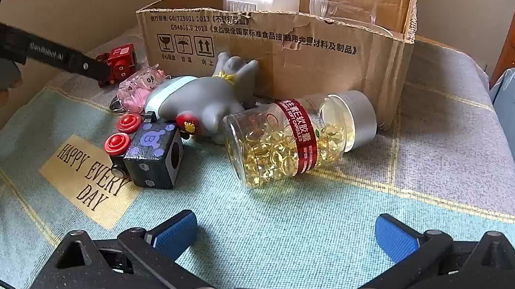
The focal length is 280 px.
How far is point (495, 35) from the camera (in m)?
0.758
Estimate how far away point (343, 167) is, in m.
0.184
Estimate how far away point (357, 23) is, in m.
0.358
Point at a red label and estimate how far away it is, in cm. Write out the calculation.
Position in the image: (297, 116)
Edges: (290, 99), (310, 169)
Size in pixels = √((310 - 290)² + (169 - 99)²) = 73 px
Actual size ≈ 4.2 cm
Depth = focal length × actual size / size in pixels = 280 × 4.2 / 73 = 16.1 cm
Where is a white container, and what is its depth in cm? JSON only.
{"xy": [241, 0], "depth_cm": 30.7}
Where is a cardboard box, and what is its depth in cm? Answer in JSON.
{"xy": [305, 53], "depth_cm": 18.7}
